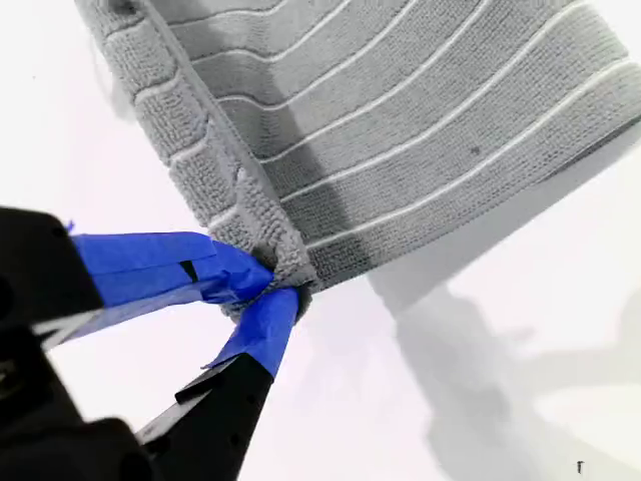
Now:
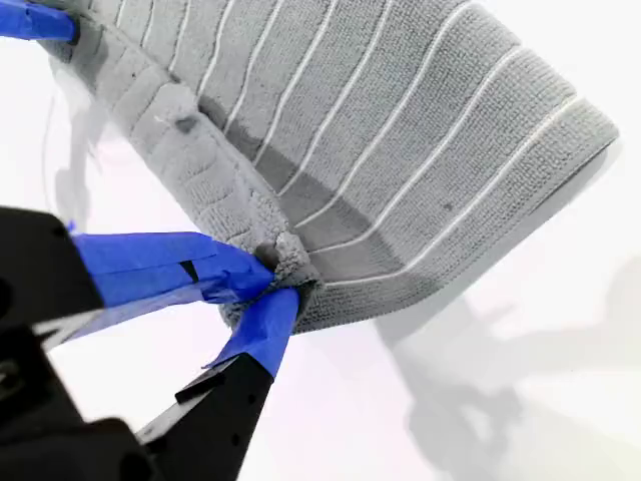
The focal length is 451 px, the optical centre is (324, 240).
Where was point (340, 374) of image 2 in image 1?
[365, 329]
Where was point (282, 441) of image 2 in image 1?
[299, 388]
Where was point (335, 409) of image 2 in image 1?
[355, 362]
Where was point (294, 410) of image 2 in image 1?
[315, 359]
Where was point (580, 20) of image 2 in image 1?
out of view
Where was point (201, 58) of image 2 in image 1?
out of view
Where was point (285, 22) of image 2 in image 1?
out of view
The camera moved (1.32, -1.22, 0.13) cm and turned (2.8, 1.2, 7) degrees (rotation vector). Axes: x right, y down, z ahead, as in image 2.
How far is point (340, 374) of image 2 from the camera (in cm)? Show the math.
Same point in image 1: (365, 329)
Lens distortion: small
With the camera's turn undone = (365, 329) rotated by (-2.8, -1.2, -7) degrees = (368, 347)
Parallax in x = 368 − 340 = 28 px
Pixels from centre = 368 − 324 = 44 px
Depth = (focal length × move right − pixels from centre × move ahead) ÷ parallax = (451 × 1.32 − 44 × 0.13) ÷ 28 = (595.32 − 5.72) ÷ 28 = 589.6 ÷ 28 = 21.1 cm
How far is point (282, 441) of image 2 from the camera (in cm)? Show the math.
Same point in image 1: (299, 388)
Lens distortion: small
With the camera's turn undone = (299, 388) rotated by (-2.8, -1.2, -7) degrees = (309, 416)
Parallax in x = 309 − 282 = 27 px
Pixels from centre = 309 − 324 = -15 px
Depth = (focal length × move right − pixels from centre × move ahead) ÷ parallax = (451 × 1.32 − (-15) × 0.13) ÷ 27 = (595.32 − (-1.95)) ÷ 27 = 597.27 ÷ 27 = 22.1 cm
